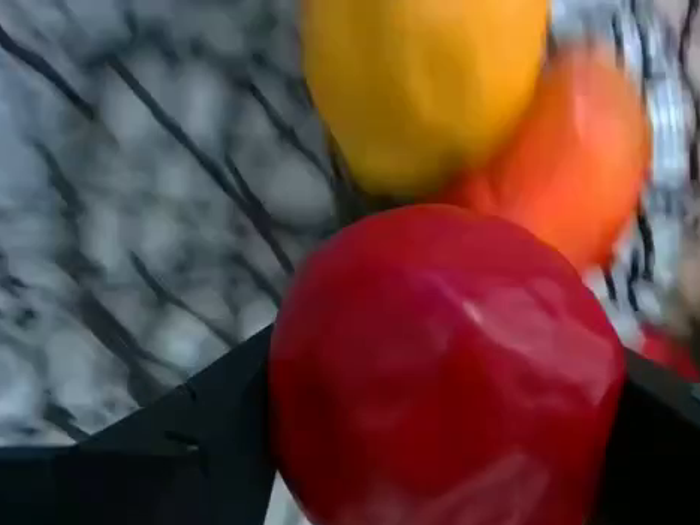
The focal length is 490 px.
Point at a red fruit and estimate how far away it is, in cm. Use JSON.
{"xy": [444, 367], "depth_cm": 6.6}
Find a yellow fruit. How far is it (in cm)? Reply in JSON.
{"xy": [422, 66], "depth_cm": 13.7}
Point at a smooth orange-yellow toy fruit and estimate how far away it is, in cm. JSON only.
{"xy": [561, 181], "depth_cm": 15.2}
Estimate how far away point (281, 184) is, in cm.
18.7
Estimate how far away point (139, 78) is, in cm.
16.8
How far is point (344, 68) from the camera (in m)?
0.14
